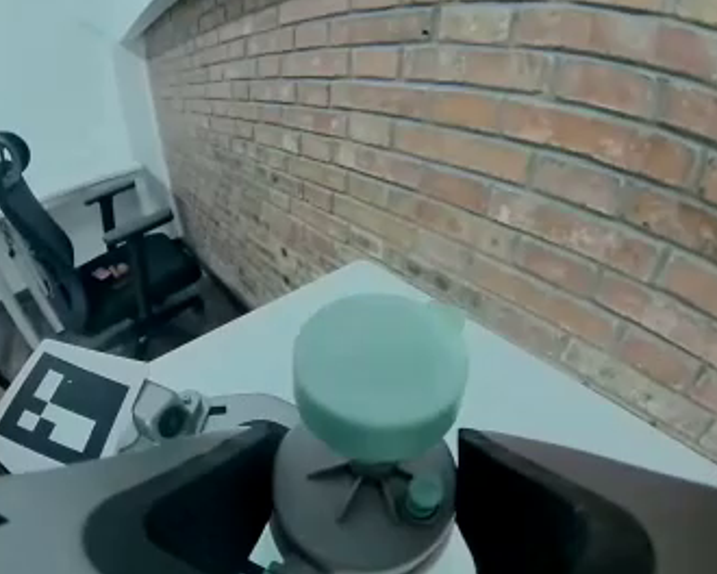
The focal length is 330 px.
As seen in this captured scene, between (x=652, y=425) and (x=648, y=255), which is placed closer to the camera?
(x=648, y=255)

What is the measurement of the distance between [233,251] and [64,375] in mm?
1335

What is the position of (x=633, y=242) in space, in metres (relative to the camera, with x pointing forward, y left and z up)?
(0.315, -0.322, 0.050)

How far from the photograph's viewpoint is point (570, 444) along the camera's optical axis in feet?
1.182

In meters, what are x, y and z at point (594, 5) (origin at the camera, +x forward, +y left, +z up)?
(0.234, -0.252, 0.298)

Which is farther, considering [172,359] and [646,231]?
[172,359]

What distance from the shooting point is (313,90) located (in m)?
0.610

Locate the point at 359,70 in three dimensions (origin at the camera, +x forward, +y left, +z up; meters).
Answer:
(0.506, -0.001, 0.377)

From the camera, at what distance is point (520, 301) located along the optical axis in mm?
466

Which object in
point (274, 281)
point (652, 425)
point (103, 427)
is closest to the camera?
point (103, 427)

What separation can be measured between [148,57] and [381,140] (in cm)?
184.7

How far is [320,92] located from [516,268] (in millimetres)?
503

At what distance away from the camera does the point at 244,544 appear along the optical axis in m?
0.075

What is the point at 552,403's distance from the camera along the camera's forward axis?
411 mm

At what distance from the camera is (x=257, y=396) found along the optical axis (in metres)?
0.203

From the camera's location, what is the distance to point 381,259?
0.670 meters

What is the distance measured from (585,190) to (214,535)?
1.458 ft

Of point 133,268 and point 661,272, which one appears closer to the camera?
point 661,272

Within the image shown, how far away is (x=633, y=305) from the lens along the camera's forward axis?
1.113 feet

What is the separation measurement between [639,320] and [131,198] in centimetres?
222.8

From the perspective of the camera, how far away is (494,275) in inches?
18.98

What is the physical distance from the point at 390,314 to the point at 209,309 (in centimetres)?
176.2

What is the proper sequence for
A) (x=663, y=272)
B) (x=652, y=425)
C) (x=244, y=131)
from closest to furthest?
(x=663, y=272) < (x=652, y=425) < (x=244, y=131)
